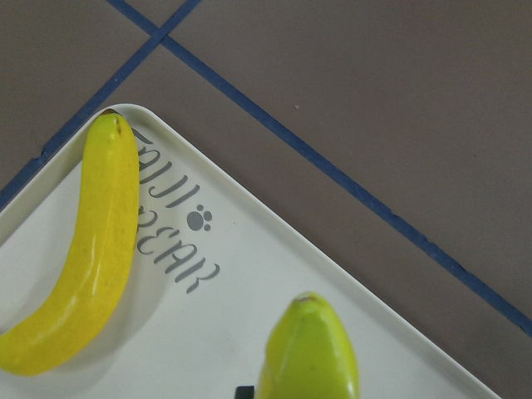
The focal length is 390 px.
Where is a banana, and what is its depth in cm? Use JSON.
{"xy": [84, 298], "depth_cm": 24.8}
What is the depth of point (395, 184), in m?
0.295
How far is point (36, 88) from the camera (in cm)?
31.2
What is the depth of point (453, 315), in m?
0.276
